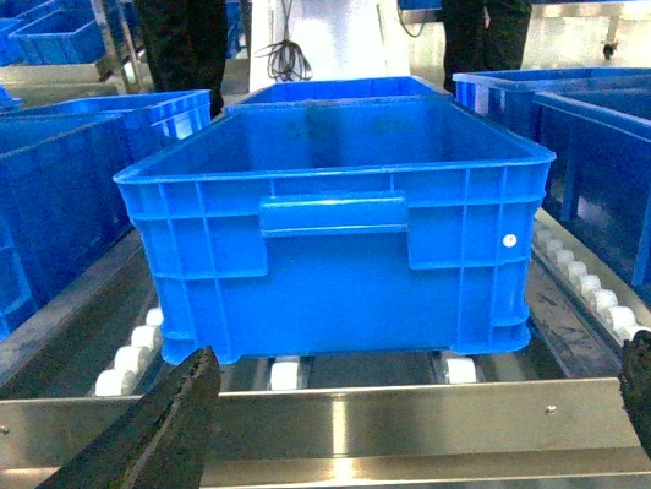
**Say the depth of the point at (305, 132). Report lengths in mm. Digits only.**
758

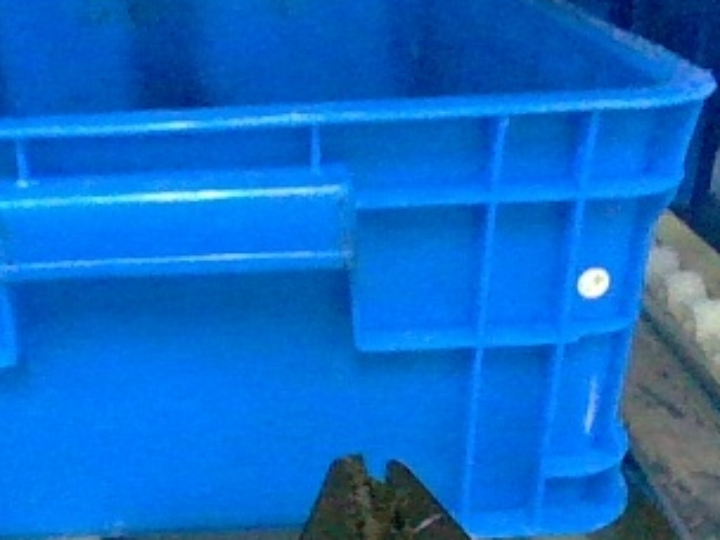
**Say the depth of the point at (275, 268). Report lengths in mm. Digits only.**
269

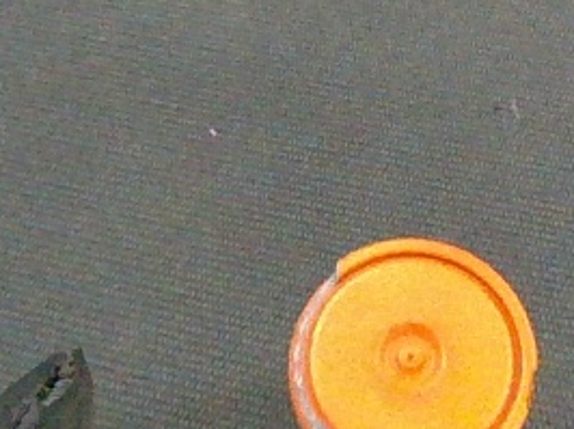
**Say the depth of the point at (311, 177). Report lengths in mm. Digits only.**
267

